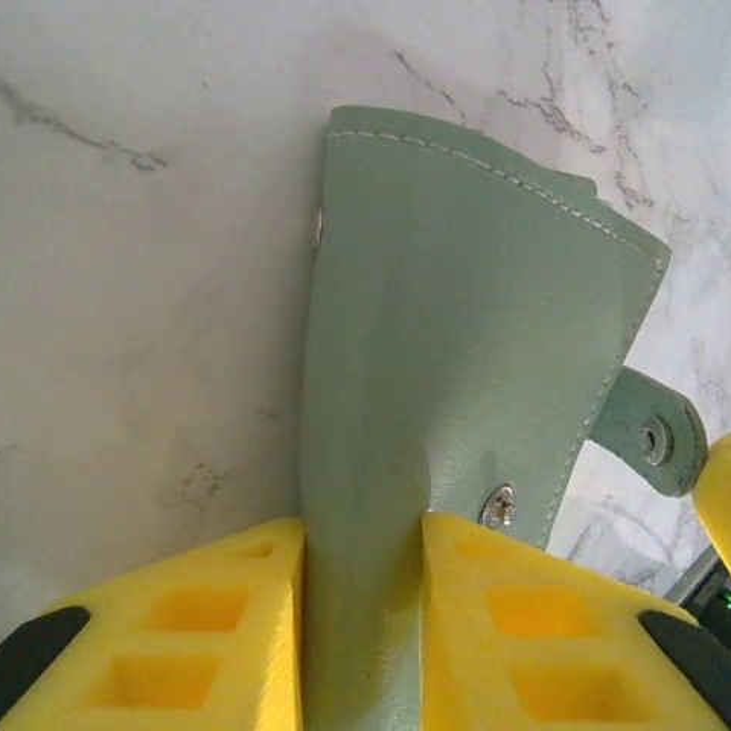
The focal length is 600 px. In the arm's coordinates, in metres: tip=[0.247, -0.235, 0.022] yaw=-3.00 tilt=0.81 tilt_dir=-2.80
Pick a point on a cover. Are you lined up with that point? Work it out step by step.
Cover: at (463, 335)
Going straight down, the gripper lands at: (361, 548)
Gap right in the picture ~ 0.009 m
Gap up in the picture ~ 0.036 m
Picture right, in the arm's axes = (cos(yaw), sin(yaw)) = (cos(-3.00), sin(-3.00)) = (-0.990, -0.141)
Picture up, in the arm's axes = (-sin(yaw), cos(yaw)) = (0.141, -0.990)
Move = gap right * picture right + gap up * picture up = 0.009 * (-0.990, -0.141) + 0.036 * (0.141, -0.990) = (-0.004, -0.037) m
Goal = tip + move = (0.247, -0.235) + (-0.004, -0.037) = (0.243, -0.272) m
Distance to move = sqrt((-0.004)**2 + (-0.037)**2) = 0.037 m
Lined up (within 0.02 m)? 0.037 >= 0.02, so no
